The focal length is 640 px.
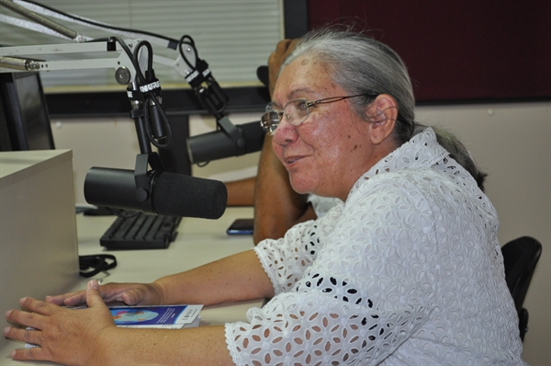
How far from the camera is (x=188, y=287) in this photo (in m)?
1.49

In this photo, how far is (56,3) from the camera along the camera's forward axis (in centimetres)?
282

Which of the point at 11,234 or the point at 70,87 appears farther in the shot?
the point at 70,87

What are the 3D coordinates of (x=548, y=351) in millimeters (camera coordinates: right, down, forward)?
(1063, 656, 2506)

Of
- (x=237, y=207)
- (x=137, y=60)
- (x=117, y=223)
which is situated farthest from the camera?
(x=237, y=207)

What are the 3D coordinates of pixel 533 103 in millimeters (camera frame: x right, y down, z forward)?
(1046, -322, 2613)

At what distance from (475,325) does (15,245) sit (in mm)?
920

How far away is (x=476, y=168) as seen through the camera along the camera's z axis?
133cm

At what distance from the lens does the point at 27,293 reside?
139cm

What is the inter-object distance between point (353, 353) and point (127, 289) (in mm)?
629

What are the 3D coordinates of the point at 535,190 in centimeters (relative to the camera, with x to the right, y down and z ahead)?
(106, 3, 263)

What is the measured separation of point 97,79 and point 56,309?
1.73 meters

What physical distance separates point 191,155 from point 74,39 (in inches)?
19.5

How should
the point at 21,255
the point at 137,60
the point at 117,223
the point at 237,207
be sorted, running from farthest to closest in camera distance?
the point at 237,207 > the point at 117,223 > the point at 21,255 > the point at 137,60

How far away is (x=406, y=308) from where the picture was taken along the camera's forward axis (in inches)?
38.4

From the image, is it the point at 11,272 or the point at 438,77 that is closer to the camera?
the point at 11,272

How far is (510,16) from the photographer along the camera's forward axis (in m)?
2.59

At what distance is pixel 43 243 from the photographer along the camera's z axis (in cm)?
147

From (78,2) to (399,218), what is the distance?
2236 millimetres

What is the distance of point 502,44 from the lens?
8.58 ft

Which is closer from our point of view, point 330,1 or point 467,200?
point 467,200

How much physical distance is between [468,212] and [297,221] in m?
0.90

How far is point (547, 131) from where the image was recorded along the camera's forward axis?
259 centimetres
